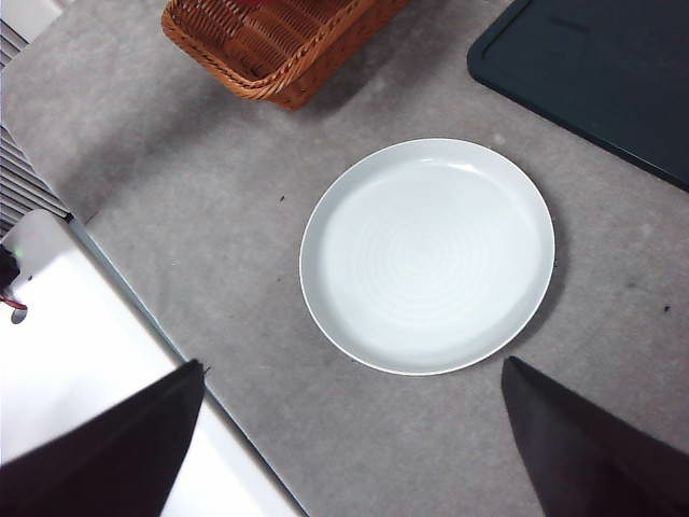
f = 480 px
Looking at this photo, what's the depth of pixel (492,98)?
Approximately 15.9 in

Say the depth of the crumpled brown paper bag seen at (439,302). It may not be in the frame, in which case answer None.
None

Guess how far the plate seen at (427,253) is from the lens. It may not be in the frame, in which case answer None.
Approximately 14.4 in

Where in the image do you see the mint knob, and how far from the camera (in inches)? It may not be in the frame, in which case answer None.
None

